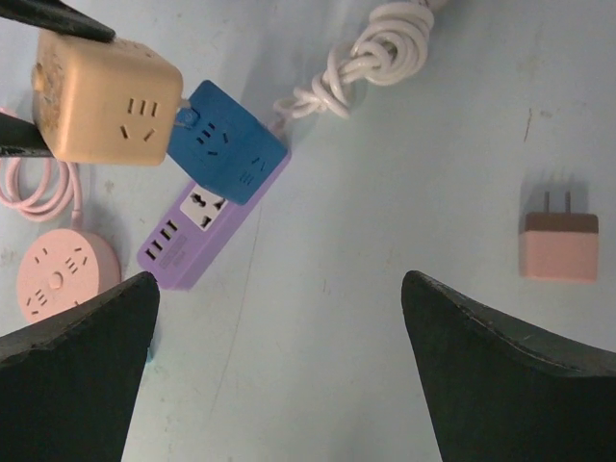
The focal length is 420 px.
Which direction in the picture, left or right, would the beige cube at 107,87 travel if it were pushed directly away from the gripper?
left
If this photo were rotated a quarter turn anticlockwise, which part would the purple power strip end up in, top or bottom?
bottom
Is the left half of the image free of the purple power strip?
no
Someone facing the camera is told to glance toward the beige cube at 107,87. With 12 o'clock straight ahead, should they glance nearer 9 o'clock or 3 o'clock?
3 o'clock
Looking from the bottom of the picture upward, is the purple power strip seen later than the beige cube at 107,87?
no
